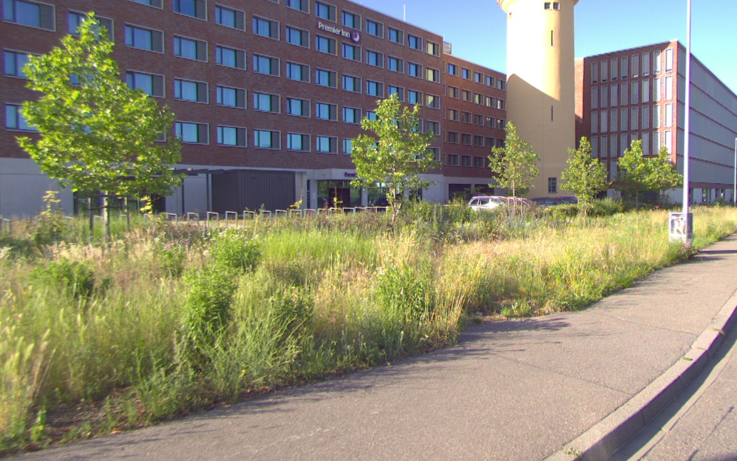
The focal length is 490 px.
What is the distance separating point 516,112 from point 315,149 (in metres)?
28.9

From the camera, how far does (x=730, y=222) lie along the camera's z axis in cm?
2416

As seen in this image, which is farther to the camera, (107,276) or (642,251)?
(642,251)

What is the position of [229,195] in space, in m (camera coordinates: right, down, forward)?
(-9.04, -2.21, 32.37)

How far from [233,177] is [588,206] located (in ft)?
77.6

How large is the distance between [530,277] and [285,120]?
3671 cm

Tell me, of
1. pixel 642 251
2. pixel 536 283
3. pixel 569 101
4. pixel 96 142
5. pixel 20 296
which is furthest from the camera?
pixel 569 101

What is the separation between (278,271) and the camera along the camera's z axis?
6.89 metres

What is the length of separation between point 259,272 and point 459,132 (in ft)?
207

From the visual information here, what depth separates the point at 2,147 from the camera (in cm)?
2916

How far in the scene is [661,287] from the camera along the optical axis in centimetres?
847

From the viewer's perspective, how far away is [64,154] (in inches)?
456

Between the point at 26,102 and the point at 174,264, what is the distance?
6811 mm

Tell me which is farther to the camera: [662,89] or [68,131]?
[662,89]

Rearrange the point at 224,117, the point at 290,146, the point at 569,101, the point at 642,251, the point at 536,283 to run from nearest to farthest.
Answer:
1. the point at 536,283
2. the point at 642,251
3. the point at 224,117
4. the point at 290,146
5. the point at 569,101

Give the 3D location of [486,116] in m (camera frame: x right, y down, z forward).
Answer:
(17.92, -16.51, 72.49)

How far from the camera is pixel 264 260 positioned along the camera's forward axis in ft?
25.2

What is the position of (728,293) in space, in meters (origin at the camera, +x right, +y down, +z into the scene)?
(6.01, 1.01, 7.96)

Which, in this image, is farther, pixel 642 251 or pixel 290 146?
pixel 290 146

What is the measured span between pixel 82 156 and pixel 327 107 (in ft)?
120

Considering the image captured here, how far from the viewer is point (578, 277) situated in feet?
28.1

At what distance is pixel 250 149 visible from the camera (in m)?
40.3

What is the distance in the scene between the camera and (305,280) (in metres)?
7.01
